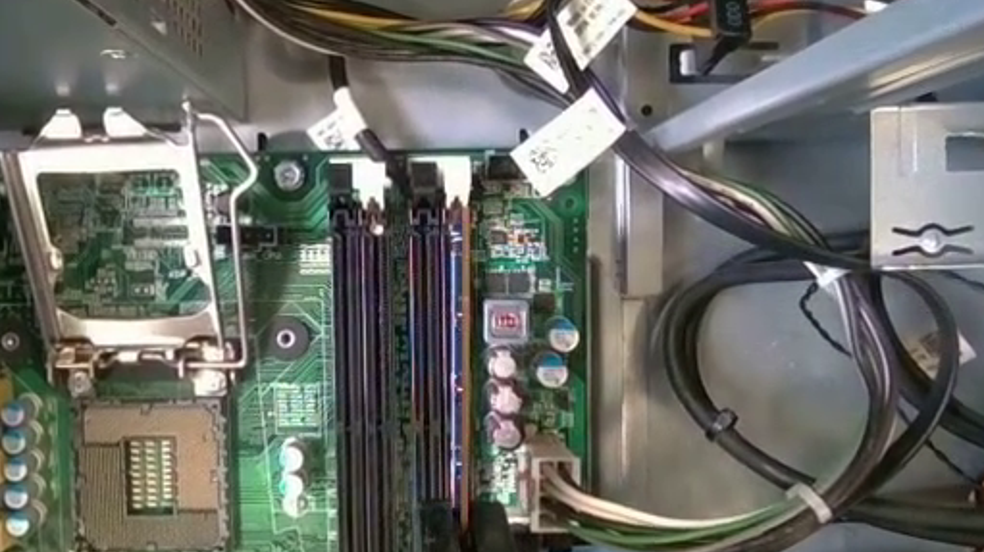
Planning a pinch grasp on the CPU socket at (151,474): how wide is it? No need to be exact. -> ~4 centimetres.
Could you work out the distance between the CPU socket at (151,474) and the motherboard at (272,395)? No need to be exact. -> ~4 centimetres.
